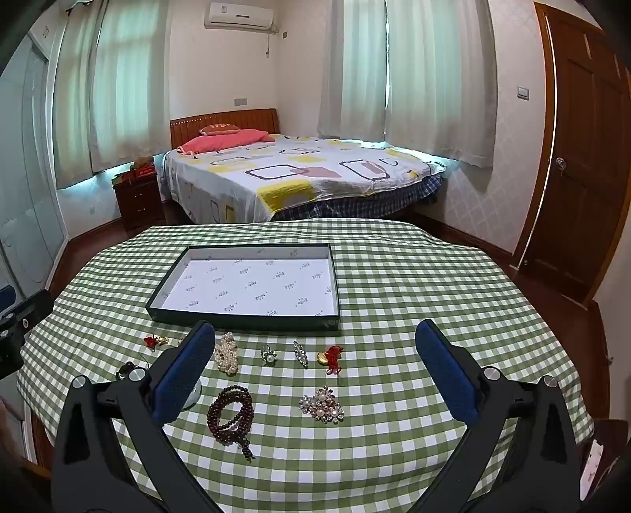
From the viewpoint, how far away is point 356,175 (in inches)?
43.00

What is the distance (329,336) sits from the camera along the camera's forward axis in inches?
13.94

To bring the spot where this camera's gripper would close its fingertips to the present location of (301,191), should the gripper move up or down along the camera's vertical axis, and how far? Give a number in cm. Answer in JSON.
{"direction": "up", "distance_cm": 26.0}

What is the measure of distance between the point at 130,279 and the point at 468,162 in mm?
1858

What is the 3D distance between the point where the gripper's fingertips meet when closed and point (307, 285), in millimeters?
329

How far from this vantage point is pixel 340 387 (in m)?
0.279

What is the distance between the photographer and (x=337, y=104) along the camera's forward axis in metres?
1.939

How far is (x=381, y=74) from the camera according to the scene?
152.6 cm

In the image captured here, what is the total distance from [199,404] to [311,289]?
28.0cm

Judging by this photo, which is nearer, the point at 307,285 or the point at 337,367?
the point at 337,367

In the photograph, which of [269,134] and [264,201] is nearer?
[264,201]

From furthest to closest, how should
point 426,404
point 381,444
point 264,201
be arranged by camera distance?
point 264,201
point 426,404
point 381,444

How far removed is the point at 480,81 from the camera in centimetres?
99.1

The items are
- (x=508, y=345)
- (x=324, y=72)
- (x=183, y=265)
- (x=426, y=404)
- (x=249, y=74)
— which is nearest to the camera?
(x=426, y=404)

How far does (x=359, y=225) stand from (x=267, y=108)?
2777 millimetres

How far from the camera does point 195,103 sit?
6.844ft

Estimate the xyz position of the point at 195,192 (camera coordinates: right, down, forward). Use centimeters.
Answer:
(-70.5, -36.1, 127.0)

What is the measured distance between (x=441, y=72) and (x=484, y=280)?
157.8cm

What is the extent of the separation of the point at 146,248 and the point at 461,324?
2.583 feet

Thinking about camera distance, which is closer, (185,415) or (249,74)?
(185,415)

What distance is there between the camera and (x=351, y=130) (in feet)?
6.379

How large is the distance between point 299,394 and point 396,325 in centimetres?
19.1

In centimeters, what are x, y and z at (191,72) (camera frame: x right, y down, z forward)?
(-137.6, -201.3, 185.6)

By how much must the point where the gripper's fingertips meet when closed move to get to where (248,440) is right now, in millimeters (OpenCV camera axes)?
(-78, 176, 80)

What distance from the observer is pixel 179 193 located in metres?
1.651

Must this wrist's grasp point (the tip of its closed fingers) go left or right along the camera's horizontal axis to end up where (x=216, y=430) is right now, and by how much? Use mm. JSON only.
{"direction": "left", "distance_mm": 118}

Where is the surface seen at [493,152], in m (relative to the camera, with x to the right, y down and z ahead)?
(1.213, -0.692, 1.222)
